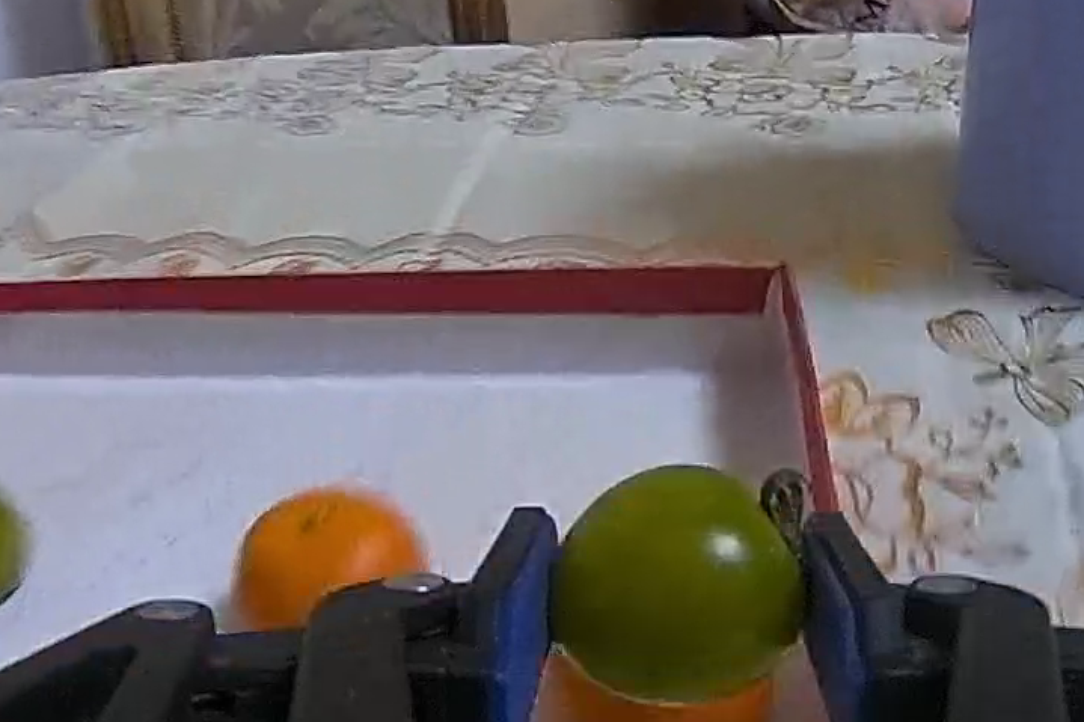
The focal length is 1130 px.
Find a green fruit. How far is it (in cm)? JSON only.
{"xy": [677, 594], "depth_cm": 12.0}
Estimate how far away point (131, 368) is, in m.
0.336
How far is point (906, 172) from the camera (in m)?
0.461
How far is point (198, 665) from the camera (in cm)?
8.4
